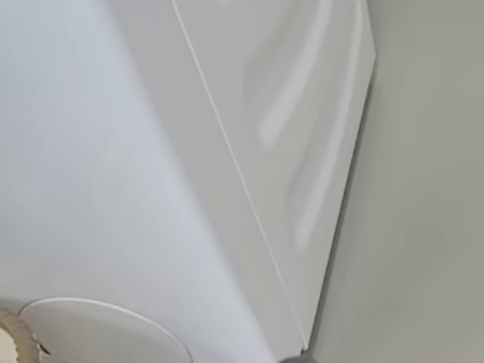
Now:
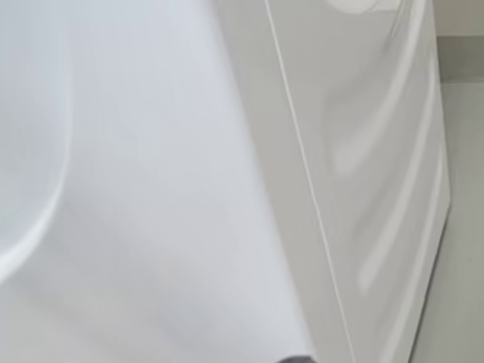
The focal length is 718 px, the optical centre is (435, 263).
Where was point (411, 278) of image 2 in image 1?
[331, 141]
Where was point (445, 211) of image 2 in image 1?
[369, 70]
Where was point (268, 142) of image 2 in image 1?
out of view
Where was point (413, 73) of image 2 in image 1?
out of view
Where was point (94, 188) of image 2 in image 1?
out of view
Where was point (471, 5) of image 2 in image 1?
out of view
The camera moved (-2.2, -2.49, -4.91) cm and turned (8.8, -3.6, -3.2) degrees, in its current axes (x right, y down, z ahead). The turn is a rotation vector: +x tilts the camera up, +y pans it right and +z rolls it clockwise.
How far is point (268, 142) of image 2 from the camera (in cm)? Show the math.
In image 1: out of view, so can't triangulate
Depth by eye: about 32.9 cm
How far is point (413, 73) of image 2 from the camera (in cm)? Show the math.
In image 1: out of view, so can't triangulate
Depth by eye: about 58.1 cm
